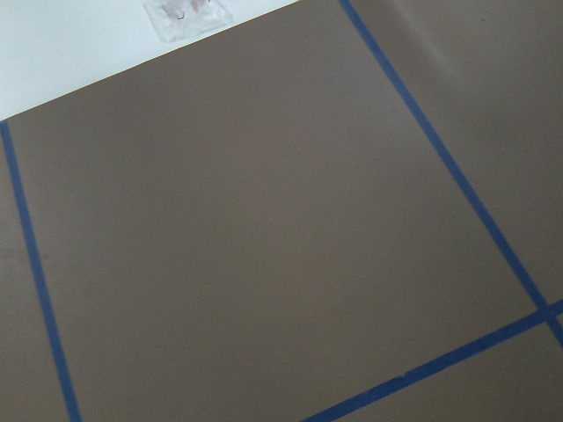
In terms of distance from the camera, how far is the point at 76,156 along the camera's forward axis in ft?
1.402

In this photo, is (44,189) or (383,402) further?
(44,189)

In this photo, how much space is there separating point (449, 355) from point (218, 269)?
8.37 inches

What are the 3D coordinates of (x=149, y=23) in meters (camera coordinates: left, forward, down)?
(0.193, 0.597, -0.278)

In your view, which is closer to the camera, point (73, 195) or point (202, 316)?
point (202, 316)

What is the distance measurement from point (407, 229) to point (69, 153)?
1.156ft

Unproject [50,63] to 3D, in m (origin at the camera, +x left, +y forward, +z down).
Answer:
(0.331, 0.583, -0.214)

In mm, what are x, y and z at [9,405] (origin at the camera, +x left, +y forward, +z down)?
(240, 357, 170)

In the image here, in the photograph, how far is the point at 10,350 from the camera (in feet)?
1.218

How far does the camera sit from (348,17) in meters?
0.453

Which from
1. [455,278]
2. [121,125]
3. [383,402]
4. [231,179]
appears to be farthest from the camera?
[121,125]

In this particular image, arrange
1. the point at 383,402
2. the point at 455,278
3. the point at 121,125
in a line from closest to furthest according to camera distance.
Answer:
1. the point at 383,402
2. the point at 455,278
3. the point at 121,125

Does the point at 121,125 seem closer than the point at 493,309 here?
No

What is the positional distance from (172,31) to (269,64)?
23.0cm

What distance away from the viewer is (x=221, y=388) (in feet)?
1.139

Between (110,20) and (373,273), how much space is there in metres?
0.533

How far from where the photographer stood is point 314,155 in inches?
15.99

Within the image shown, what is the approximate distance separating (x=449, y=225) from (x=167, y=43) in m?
0.457

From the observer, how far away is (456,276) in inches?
14.15

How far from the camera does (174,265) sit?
0.384 m

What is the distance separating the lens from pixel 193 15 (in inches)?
23.46

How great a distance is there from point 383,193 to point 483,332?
0.147 metres

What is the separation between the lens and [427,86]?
0.419m
